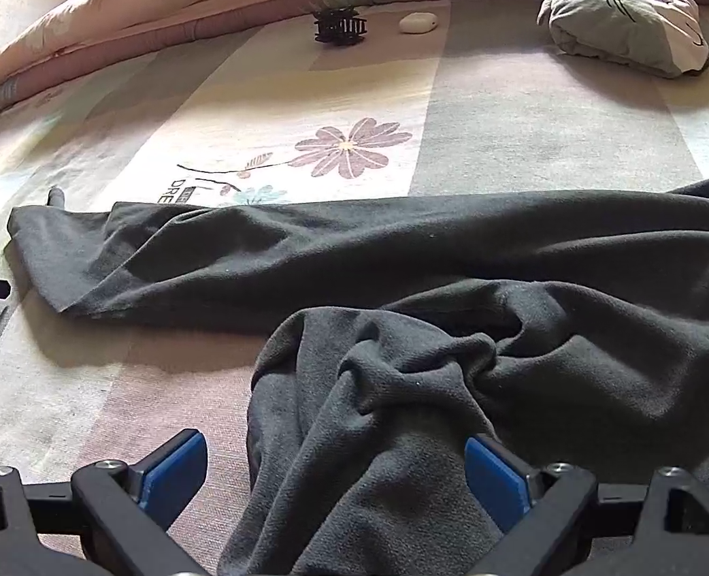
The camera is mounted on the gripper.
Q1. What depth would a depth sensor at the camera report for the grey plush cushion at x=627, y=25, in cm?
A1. Seen from the camera, the grey plush cushion at x=627, y=25 lies at a depth of 42.9 cm.

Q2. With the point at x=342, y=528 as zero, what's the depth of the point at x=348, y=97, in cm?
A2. With the point at x=342, y=528 set to zero depth, the point at x=348, y=97 sits at 36.6 cm.

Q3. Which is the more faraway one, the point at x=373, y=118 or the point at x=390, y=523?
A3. Between the point at x=373, y=118 and the point at x=390, y=523, the object deeper in the scene is the point at x=373, y=118.

